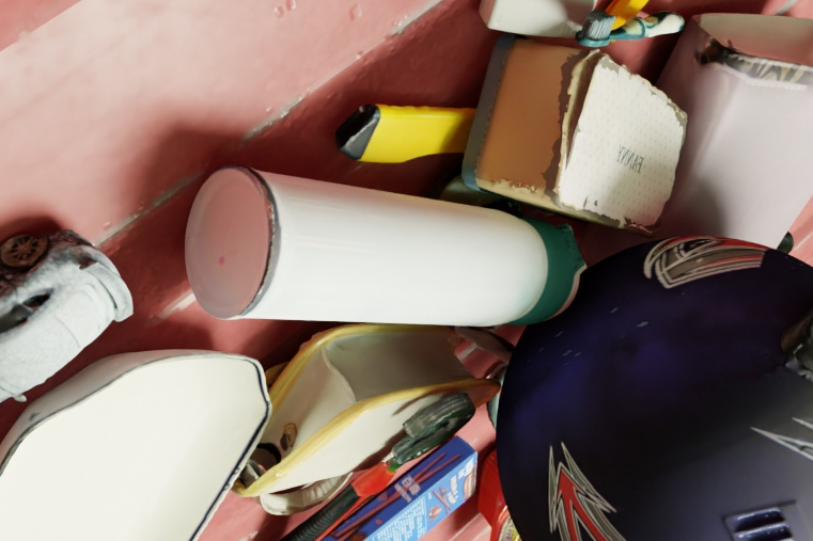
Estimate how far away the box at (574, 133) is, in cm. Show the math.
Opposite edges: (476, 106), (678, 163)
True size across the line of sight ≈ 11.9 cm
Size in the image = √((678 − 476)² + (163 − 106)²) = 210 px
Focal length ≈ 980 px
Depth = focal length × true size ÷ size in the image = 980 × 11.9 ÷ 210 = 55.5 cm
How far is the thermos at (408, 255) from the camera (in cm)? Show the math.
Opposite edges: (184, 240), (582, 255)
True size across the line of sight ≈ 20.2 cm
Size in the image = √((582 − 184)² + (255 − 240)²) = 398 px
Depth = focal length × true size ÷ size in the image = 980 × 20.2 ÷ 398 = 49.7 cm
